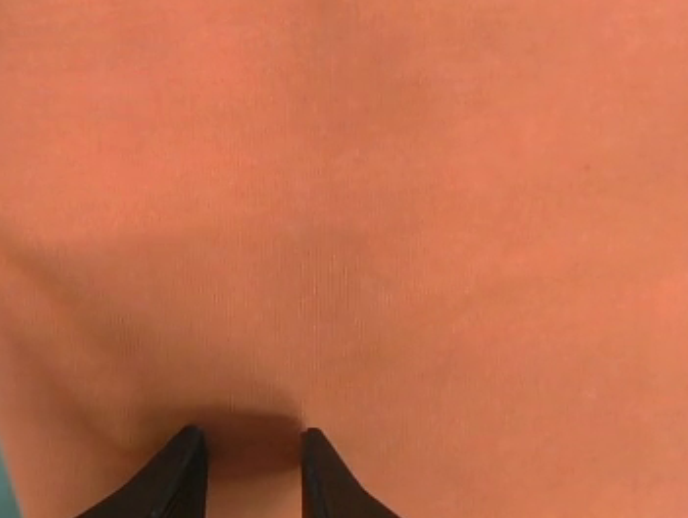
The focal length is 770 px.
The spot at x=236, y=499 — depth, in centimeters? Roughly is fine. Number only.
15
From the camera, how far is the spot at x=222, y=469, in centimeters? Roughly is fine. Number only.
15
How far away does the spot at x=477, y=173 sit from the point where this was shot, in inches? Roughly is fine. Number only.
6
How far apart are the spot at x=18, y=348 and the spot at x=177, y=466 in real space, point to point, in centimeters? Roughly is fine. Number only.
3
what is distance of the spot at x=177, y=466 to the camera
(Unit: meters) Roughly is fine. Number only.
0.12
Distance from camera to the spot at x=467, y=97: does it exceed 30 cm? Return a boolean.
false
